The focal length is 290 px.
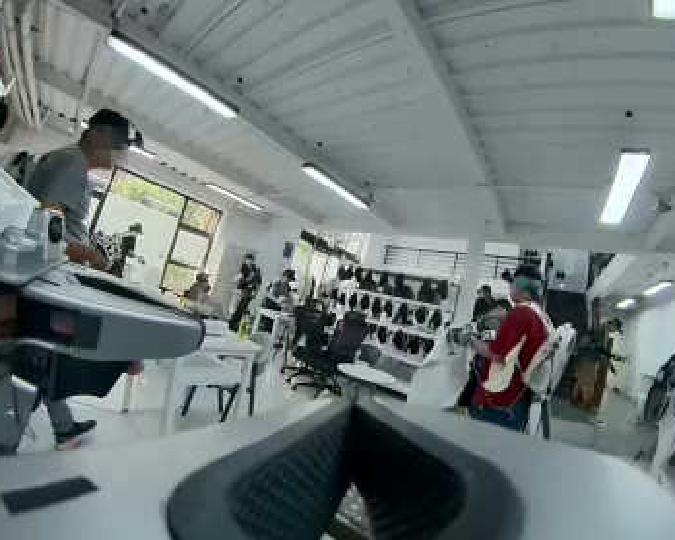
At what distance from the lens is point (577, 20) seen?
0.947 metres

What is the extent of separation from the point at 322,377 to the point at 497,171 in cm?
317.3

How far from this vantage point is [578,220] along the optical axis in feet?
10.072

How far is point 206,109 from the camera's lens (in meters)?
2.998

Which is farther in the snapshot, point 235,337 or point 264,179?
point 264,179

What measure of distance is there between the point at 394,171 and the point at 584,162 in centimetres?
209.7

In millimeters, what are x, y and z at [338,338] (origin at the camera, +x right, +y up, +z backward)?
(9, -875, -3652)

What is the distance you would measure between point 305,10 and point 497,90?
1.429 meters

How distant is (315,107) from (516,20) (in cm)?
189.9

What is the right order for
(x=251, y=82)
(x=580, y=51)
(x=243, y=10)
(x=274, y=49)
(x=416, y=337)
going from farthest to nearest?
1. (x=416, y=337)
2. (x=251, y=82)
3. (x=274, y=49)
4. (x=243, y=10)
5. (x=580, y=51)

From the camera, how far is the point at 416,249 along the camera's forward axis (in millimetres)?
4921

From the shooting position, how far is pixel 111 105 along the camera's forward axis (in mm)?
3095

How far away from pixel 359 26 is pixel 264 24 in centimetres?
69.4

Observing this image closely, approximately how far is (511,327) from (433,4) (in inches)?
74.61

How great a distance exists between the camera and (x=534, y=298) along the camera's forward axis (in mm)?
1621

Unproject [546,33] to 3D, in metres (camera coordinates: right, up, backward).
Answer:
(1.163, 1.321, -1.121)

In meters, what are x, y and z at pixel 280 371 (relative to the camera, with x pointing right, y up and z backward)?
(-0.816, -1.449, -4.014)

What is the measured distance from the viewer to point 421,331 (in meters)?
3.861

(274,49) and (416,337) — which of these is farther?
(416,337)

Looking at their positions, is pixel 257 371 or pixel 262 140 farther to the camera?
pixel 262 140

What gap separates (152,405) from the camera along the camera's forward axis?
208.8cm

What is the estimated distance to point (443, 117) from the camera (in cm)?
221.1

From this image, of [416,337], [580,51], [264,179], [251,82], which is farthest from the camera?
[264,179]
